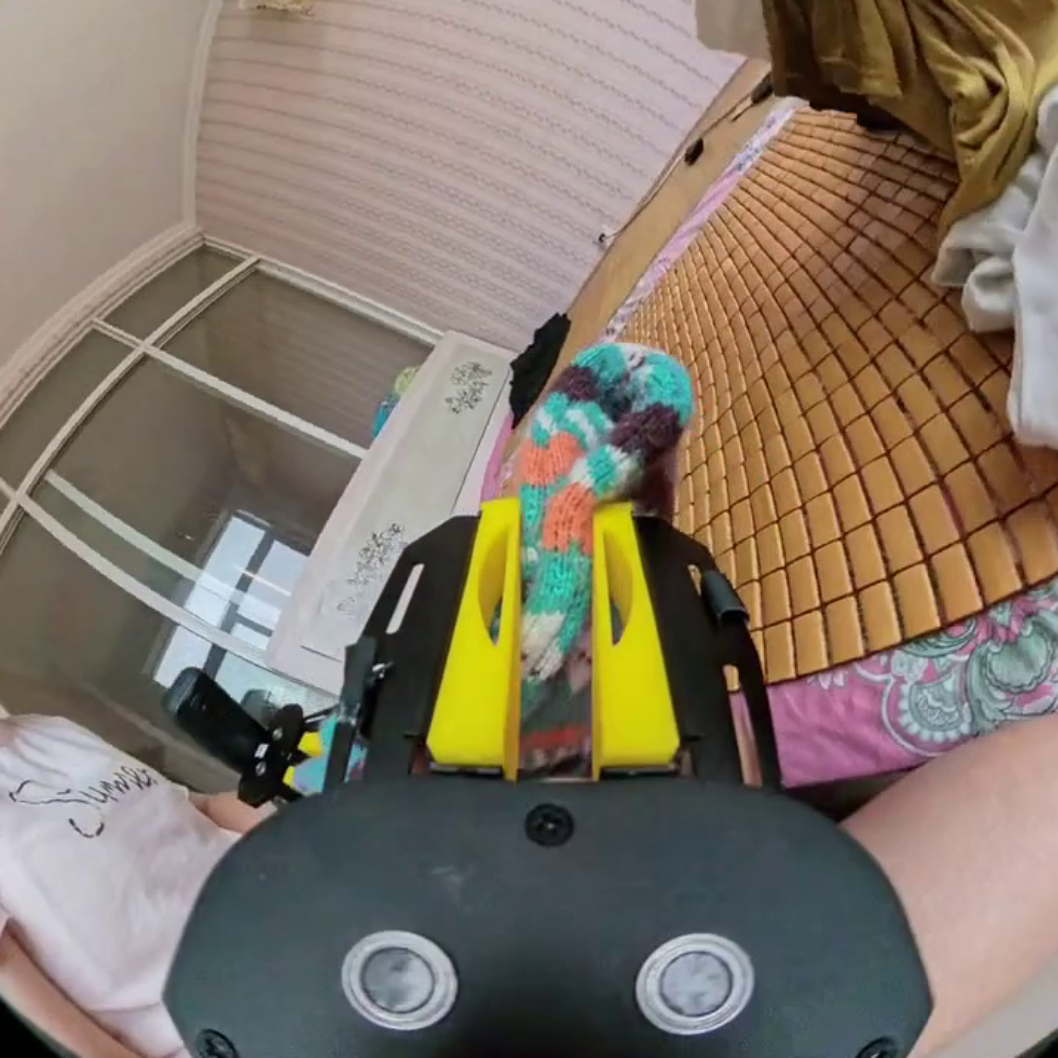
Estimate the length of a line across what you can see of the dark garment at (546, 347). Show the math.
Actual size: about 47.7 cm
Edges: (509, 405), (567, 315)
Size in the image = sqrt((567 - 509)^2 + (405 - 315)^2) = 107 px
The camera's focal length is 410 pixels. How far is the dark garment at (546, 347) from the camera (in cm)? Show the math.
Distance from the camera = focal length * actual size / size in the image = 410 * 47.7 / 107 = 182.8 cm
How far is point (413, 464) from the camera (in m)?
1.706
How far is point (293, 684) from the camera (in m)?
1.247
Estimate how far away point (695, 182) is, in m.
0.898
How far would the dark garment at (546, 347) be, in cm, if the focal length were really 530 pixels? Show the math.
Distance from the camera = focal length * actual size / size in the image = 530 * 47.7 / 107 = 236.3 cm
